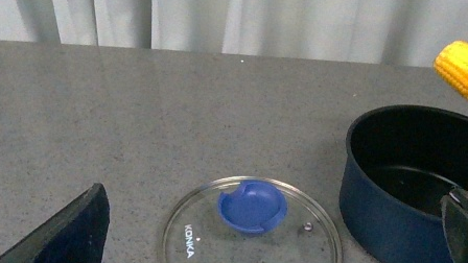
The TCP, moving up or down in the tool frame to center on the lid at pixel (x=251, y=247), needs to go 0.23 m down.
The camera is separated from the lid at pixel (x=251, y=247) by 0.39 m.
